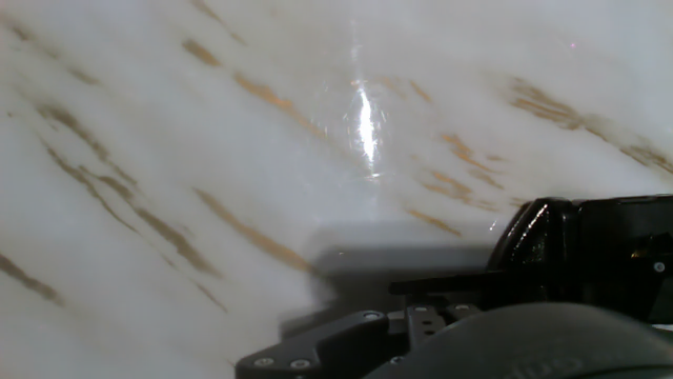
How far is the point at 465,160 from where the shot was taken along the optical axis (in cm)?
23.1

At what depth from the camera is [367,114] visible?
0.231 meters

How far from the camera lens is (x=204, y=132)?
231 mm

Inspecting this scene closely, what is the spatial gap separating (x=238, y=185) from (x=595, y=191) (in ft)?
0.568

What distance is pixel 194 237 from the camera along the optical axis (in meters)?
0.231

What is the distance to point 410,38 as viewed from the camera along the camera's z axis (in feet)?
0.759

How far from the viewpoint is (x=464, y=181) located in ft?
0.758

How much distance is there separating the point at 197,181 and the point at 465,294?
0.456 feet

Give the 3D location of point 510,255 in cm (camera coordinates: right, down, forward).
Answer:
(7.5, 2.9, 21.4)

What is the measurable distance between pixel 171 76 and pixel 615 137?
0.711 feet

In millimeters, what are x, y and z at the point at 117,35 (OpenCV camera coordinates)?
(-110, -76, 232)

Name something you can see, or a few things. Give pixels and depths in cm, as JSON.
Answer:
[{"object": "clamp", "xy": [547, 247], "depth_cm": 21.0}]

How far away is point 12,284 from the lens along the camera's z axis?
23.1cm

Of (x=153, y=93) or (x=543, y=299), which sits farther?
(x=153, y=93)

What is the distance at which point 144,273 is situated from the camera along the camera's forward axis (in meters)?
0.231

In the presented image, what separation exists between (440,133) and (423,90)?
22 mm

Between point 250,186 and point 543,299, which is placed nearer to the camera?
point 543,299
